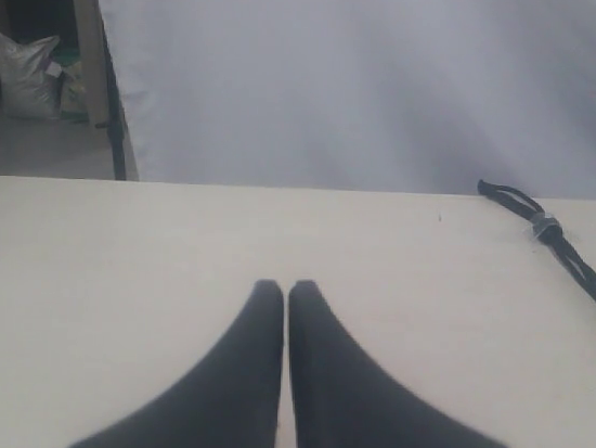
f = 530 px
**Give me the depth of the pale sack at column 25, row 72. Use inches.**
Its depth is about 116.3 inches.

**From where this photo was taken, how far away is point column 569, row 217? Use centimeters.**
69.2 centimeters from the camera.

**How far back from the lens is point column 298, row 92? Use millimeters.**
Somewhere near 937 millimeters.

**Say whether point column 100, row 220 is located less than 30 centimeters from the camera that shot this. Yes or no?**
no

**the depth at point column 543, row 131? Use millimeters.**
Looks like 951 millimeters.

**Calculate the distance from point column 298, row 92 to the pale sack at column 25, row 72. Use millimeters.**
Just about 2608 millimeters.

